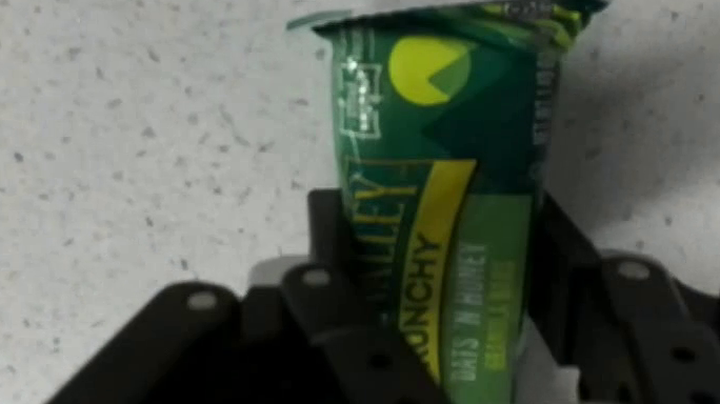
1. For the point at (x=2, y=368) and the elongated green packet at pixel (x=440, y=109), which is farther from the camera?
point at (x=2, y=368)
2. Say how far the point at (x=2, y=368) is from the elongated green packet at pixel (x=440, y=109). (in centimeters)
13.7
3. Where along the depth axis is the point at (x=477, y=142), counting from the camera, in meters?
0.139
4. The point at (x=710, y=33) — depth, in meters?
0.173
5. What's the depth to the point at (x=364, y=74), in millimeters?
136
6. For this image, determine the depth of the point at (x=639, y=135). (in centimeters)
18.2
